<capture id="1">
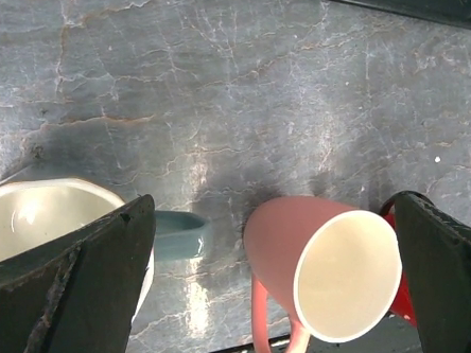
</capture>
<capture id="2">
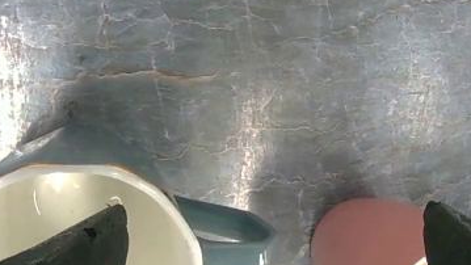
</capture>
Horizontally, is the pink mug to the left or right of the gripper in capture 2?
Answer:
right
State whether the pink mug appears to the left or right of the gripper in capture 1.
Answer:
right
